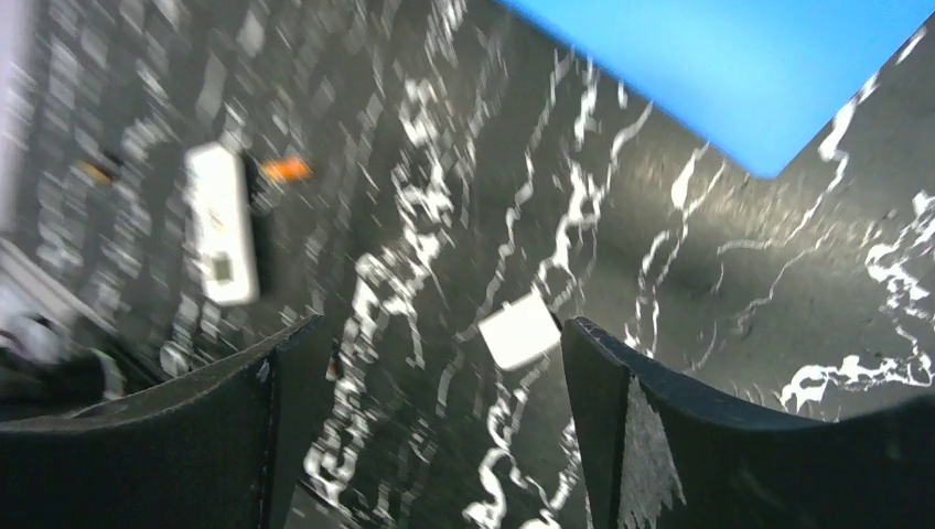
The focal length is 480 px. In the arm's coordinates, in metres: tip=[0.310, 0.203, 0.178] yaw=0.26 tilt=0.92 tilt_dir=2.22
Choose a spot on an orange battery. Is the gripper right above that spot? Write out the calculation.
Orange battery: pixel (290, 170)
Where the gripper would land: (571, 285)
Error right in the image ≈ -0.228 m
Error up in the image ≈ 0.088 m
Image right, in the arm's axes = (cos(yaw), sin(yaw)) = (cos(0.26), sin(0.26)) = (0.966, 0.257)
Image up, in the arm's axes = (-sin(yaw), cos(yaw)) = (-0.257, 0.966)
Move = error right × image right + error up × image up = -0.228 × (0.966, 0.257) + 0.088 × (-0.257, 0.966) = (-0.243, 0.026) m
Target = tip + move = (0.310, 0.203) + (-0.243, 0.026) = (0.067, 0.229) m
Length of the move = √((-0.243)² + 0.026²) = 0.244 m
Lined up (within 0.02 m)? 0.244 ≥ 0.02, so no
